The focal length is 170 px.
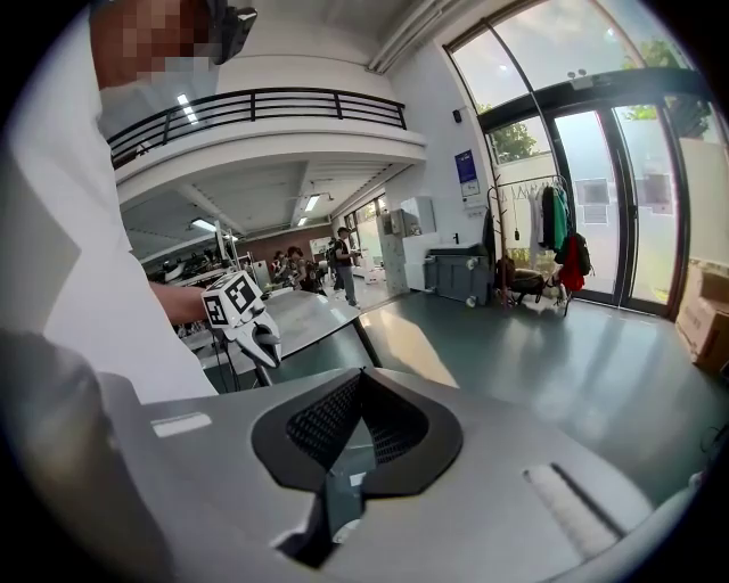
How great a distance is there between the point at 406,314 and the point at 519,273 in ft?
5.482

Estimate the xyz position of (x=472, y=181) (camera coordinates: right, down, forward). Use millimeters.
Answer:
(1529, -1496, 2002)

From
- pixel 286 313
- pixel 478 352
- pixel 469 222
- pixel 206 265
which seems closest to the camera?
pixel 286 313

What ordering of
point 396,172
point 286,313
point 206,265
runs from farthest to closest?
point 396,172
point 206,265
point 286,313

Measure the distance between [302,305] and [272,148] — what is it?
5.979 feet

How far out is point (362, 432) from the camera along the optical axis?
86.2cm

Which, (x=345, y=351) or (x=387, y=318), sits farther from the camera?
(x=387, y=318)

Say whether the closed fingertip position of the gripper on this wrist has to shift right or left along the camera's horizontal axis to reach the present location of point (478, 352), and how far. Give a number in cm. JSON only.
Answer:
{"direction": "right", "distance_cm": 99.4}

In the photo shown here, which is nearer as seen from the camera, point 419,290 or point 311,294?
point 311,294

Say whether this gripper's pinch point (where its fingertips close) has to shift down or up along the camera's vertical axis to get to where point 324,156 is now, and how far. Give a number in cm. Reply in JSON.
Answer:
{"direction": "up", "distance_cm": 173.8}

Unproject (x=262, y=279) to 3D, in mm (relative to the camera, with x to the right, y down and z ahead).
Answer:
(-3255, -225, 5043)

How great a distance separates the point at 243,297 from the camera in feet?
0.884

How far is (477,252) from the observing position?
6.718 ft

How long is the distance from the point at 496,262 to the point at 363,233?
12.941ft

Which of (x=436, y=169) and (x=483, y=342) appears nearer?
(x=483, y=342)

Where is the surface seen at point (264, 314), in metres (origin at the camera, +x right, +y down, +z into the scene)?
(-0.212, 0.060, 0.336)

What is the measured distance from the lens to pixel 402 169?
299.4 centimetres

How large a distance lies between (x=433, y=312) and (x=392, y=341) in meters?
0.783

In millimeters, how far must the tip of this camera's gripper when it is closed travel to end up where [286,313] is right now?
1047

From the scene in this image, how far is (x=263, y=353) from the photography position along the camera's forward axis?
30.3cm

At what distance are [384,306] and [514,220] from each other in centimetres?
224.2

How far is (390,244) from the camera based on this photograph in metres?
3.559

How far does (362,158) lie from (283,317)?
243.7 centimetres

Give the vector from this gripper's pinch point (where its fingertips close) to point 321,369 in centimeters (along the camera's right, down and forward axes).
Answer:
(-40.3, 74.2, 142.9)

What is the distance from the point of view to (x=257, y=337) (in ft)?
1.032

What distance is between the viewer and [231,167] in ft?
4.674

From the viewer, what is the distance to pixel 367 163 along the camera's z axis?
2934 mm
